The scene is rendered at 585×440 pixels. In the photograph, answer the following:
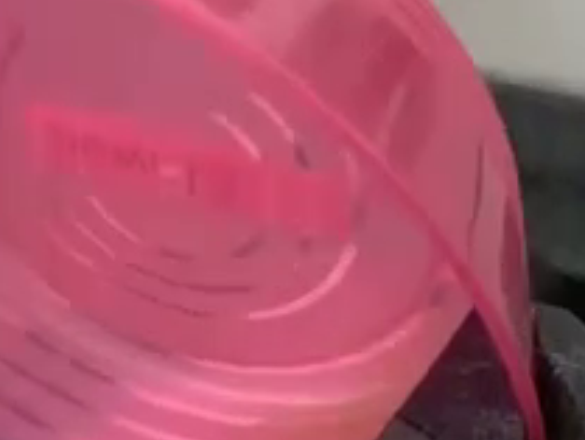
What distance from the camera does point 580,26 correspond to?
84.60 inches

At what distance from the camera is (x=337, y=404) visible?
0.142 meters

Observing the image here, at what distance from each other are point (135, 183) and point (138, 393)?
3.6cm

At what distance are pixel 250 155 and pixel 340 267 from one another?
0.022 metres

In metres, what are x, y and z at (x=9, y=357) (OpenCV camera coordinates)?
(-0.046, 0.023, 0.163)

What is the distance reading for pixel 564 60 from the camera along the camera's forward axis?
2090 mm

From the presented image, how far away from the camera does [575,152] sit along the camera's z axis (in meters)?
0.967

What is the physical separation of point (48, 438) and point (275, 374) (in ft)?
0.132

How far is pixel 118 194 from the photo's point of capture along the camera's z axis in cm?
15.1

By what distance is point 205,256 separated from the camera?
15.0 centimetres

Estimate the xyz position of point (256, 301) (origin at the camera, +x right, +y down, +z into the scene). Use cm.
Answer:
(-0.5, 1.3, 14.9)

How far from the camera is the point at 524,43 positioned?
7.134ft

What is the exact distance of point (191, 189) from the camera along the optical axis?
0.146 m

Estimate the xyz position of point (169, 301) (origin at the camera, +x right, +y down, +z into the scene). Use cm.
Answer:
(-1.9, 1.3, 15.5)

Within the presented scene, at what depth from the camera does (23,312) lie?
162 millimetres
